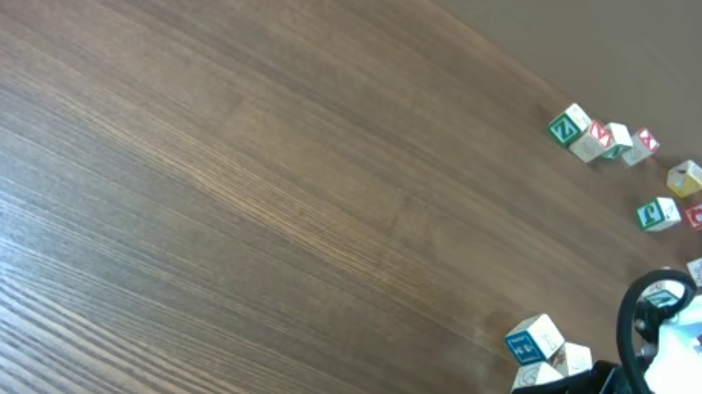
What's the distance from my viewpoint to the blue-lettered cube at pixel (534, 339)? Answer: 0.404 metres.
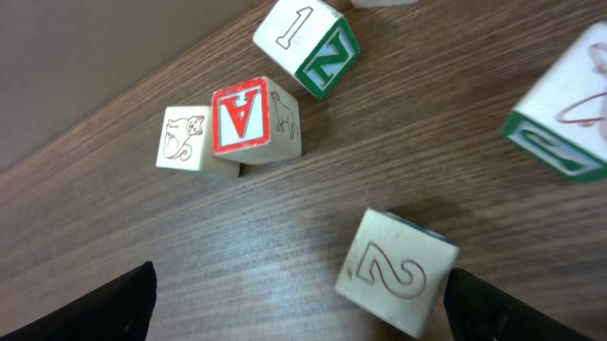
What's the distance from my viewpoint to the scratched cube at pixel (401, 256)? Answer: 0.096 metres.
